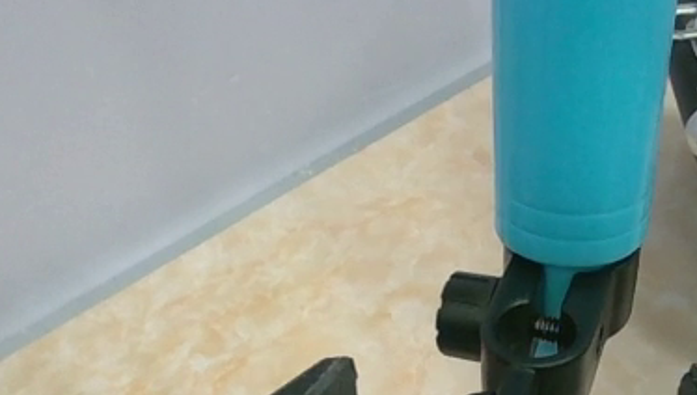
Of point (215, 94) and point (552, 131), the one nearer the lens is point (552, 131).
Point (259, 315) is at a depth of 57.9 cm.
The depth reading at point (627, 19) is 10.3 cm.
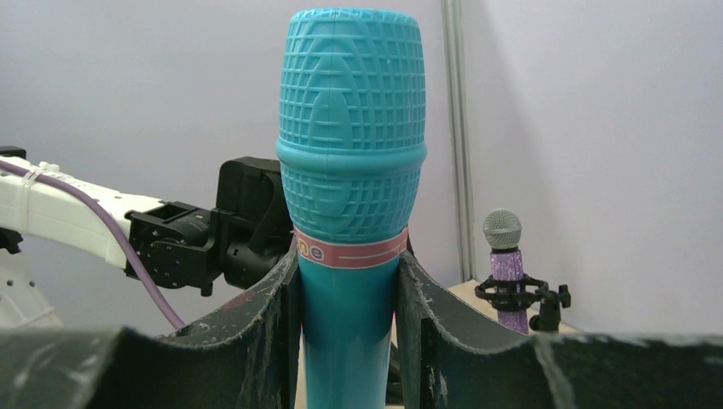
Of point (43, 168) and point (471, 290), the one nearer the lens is point (43, 168).
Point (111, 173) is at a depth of 64.0 cm.
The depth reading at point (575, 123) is 64.4 cm.
